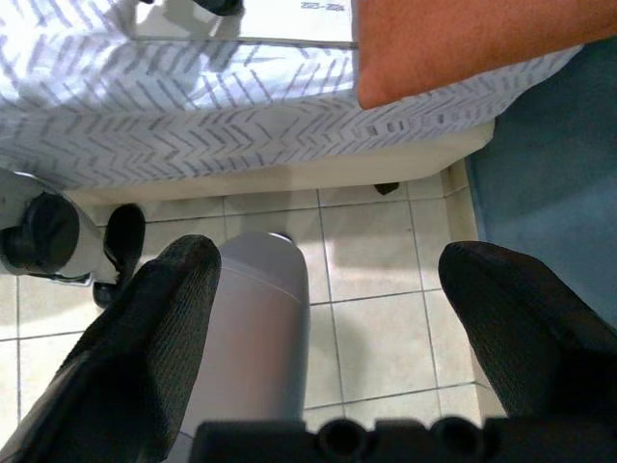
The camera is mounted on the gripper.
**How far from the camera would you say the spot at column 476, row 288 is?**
8.6 cm

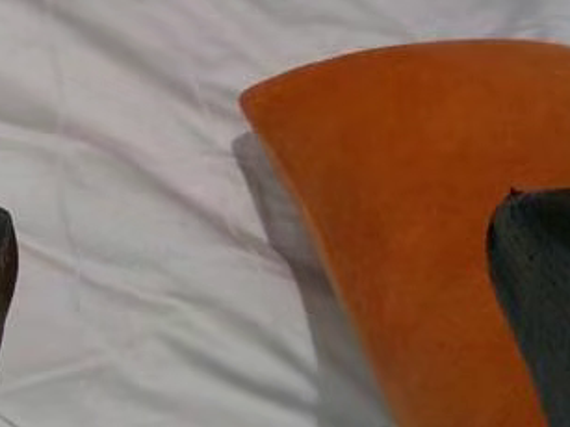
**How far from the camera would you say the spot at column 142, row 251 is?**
42.6 cm

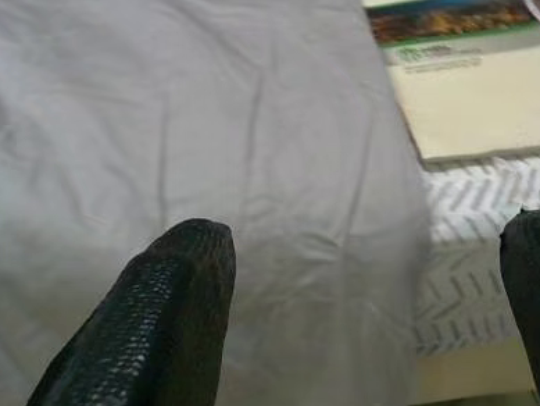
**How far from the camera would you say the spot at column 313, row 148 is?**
49.1 cm

